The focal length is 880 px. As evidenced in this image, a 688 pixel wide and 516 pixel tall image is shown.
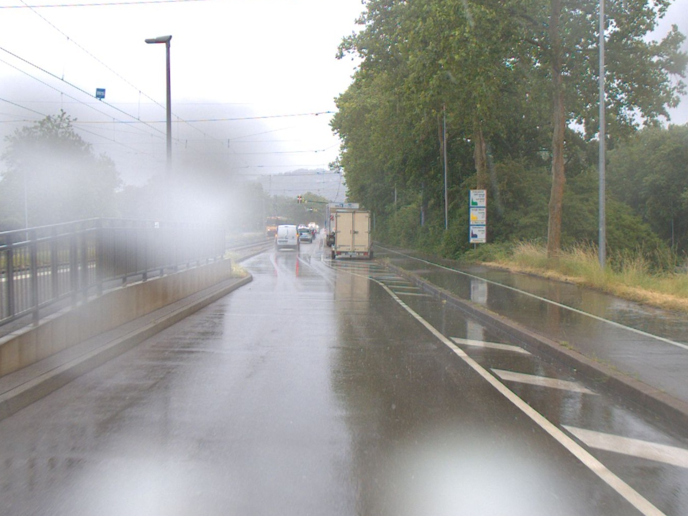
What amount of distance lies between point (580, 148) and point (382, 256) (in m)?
11.5

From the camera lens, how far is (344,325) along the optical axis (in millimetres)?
48130

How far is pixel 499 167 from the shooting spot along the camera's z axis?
3951 cm

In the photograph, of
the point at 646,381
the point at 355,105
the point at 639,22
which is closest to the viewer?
the point at 646,381

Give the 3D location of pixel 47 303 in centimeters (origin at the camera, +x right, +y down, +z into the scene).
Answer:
(-334, 49, 989)

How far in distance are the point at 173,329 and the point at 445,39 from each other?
1444 cm

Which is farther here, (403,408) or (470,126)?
(470,126)

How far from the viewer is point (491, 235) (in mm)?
40716

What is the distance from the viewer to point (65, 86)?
93.3ft

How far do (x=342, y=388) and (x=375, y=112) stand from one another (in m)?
57.8

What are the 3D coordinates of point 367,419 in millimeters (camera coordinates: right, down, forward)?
(189, 1255, 7210)

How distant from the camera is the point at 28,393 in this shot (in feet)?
25.0

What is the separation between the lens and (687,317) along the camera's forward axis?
16.2 m

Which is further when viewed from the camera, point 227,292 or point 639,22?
point 227,292

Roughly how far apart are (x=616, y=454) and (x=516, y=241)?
32519 millimetres

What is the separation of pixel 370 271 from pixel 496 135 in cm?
976

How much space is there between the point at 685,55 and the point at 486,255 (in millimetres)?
23100

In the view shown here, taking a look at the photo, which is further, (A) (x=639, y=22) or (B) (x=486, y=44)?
(B) (x=486, y=44)

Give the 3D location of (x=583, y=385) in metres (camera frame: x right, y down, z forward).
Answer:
(2.47, 1.26, 9.13)

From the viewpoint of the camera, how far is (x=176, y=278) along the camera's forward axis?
16665mm

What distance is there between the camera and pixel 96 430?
21.9ft

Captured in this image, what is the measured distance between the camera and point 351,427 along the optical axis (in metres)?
6.83

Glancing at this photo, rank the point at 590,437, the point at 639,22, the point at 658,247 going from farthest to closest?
the point at 658,247 > the point at 639,22 > the point at 590,437
